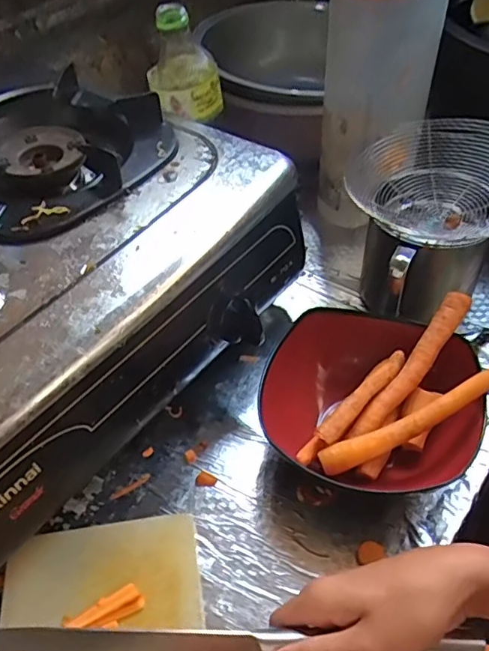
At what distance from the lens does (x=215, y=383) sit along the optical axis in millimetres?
544

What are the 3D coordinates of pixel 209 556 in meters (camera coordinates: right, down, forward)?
(-0.028, 0.184, 0.421)

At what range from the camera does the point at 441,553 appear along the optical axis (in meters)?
0.312

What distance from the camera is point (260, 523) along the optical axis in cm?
43.9

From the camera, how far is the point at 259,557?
1.378ft

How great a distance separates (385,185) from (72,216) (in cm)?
31.2

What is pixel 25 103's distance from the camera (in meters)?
0.602

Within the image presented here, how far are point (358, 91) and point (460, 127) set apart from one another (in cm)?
17.5

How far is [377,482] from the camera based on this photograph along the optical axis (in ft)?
1.483

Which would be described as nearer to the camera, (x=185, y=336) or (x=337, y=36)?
(x=185, y=336)

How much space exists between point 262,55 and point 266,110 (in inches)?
9.81

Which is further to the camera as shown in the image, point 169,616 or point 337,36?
point 337,36

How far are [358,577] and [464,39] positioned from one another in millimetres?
577

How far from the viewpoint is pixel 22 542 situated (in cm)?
44.2

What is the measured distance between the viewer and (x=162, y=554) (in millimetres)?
420

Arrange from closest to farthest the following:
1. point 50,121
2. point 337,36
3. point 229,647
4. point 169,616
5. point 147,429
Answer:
point 229,647
point 169,616
point 147,429
point 50,121
point 337,36

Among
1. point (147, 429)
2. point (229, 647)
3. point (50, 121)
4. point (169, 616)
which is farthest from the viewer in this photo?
point (50, 121)

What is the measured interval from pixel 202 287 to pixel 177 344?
0.053 metres

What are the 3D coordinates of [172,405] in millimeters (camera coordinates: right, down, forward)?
(-69, 78, 524)

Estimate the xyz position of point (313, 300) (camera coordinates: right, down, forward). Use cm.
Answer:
(7.8, -2.7, 63.0)

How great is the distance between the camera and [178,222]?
455 mm

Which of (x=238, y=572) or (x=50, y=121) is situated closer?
(x=238, y=572)

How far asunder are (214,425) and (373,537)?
6.85 inches
